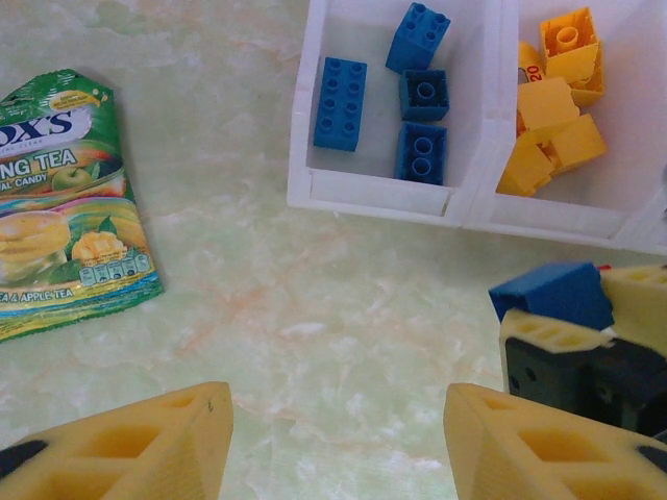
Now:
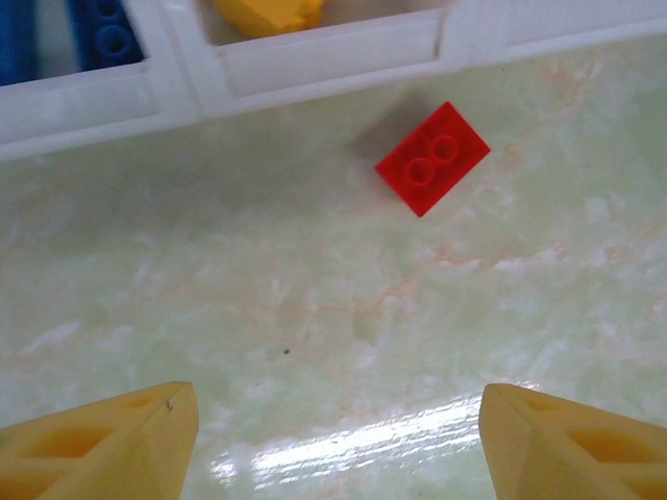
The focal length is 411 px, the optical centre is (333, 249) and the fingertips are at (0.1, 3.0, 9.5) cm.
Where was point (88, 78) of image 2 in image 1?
[422, 187]
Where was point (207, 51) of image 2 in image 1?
[493, 195]
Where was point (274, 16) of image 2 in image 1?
[523, 185]
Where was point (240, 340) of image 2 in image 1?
[423, 374]
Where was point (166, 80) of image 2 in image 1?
[459, 201]
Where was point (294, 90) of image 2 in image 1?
[522, 229]
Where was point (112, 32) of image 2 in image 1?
[420, 161]
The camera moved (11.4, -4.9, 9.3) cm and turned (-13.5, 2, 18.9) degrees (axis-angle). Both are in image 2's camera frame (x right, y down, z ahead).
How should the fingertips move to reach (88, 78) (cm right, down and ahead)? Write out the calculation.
In image 1: (422, 187)
Lens distortion: small
Corrected for the turn = (422, 187) rotated by (13.5, -2, -18.9) degrees = (370, 59)
Parallax in x = 370 - 88 = 282 px
Pixels from centre = 370 - 333 = 37 px
Depth = (focal length * move right - pixels from centre * move ahead) / parallax = (411 * 11.4 - 37 * 9.3) / 282 = (4685.4 - 344.1) / 282 = 4341.3 / 282 = 15.4 cm
Right of the camera ~ -9.3 cm
Down from the camera ~ -6.5 cm
From the fingertips = (right, down, depth) - fingertips = (-9.3, -6.5, 15.4) - (0.1, 3.0, 9.5) = (-9.4, -9.5, 5.9) cm
Would closing now pinch that exact spot? no
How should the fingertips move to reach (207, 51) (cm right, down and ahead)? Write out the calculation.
In image 1: (493, 195)
Lens distortion: small
Corrected for the turn = (493, 195) rotated by (13.5, -2, -18.9) degrees = (444, 43)
Parallax in x = 444 - 207 = 237 px
Pixels from centre = 444 - 333 = 111 px
Depth = (focal length * move right - pixels from centre * move ahead) / parallax = (411 * 11.4 - 111 * 9.3) / 237 = (4685.4 - 1032.3) / 237 = 3653.1 / 237 = 15.4 cm
Right of the camera = (x - centre x) * depth / focal length = (207 - 333) * 15.4 / 411 = -4.7 cm
Down from the camera = (y - centre y) * depth / focal length = (51 - 249) * 15.4 / 411 = -7.4 cm
From the fingertips = (right, down, depth) - fingertips = (-4.7, -7.4, 15.4) - (0.1, 3.0, 9.5) = (-4.8, -10.4, 5.9) cm
Would closing now pinch that exact spot? no
